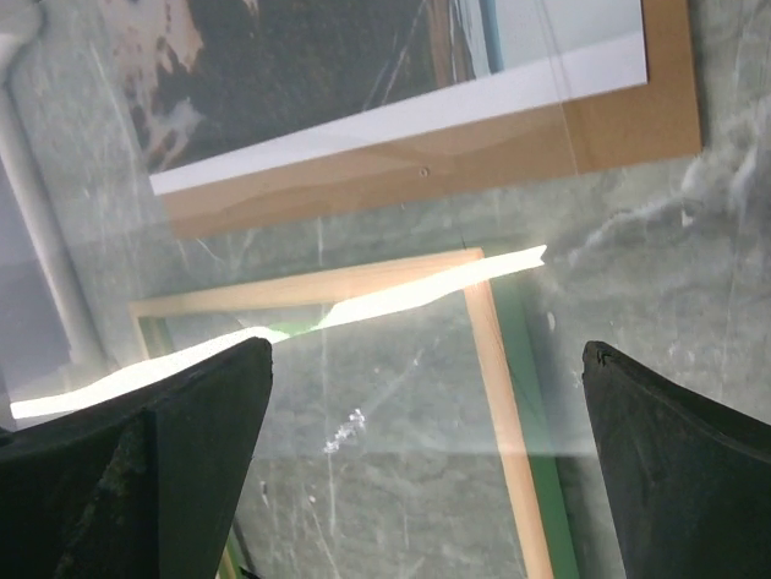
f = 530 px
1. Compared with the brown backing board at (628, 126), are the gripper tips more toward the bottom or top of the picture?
Bottom
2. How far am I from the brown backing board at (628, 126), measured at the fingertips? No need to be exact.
4 inches
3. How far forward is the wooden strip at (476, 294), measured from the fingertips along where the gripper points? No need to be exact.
3 inches
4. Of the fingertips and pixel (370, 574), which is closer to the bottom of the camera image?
Pixel (370, 574)
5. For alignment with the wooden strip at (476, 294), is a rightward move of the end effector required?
Yes
